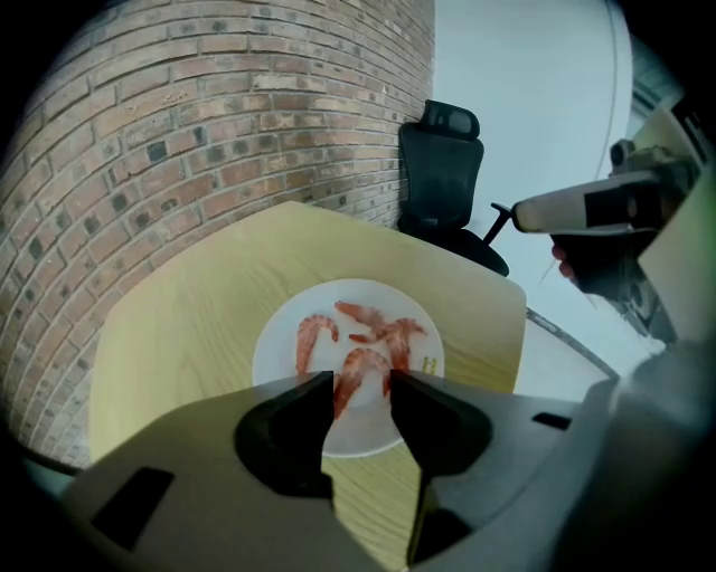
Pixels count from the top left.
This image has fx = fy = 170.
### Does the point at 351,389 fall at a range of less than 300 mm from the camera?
Yes

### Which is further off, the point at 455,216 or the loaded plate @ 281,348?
The point at 455,216

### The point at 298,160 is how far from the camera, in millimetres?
429 mm

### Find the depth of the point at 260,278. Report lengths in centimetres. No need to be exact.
21 cm

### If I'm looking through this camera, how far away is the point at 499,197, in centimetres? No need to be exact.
82 cm

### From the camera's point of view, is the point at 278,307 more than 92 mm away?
Yes

